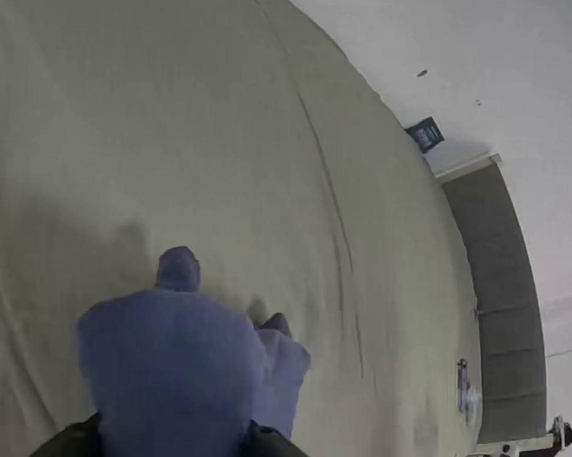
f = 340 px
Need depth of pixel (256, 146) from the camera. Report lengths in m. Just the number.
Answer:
0.34
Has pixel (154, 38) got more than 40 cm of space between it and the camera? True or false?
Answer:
False
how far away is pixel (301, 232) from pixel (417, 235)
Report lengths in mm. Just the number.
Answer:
546
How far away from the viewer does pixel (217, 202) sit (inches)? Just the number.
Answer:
10
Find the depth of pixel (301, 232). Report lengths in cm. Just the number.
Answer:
35
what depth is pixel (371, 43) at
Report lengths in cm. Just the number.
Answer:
100
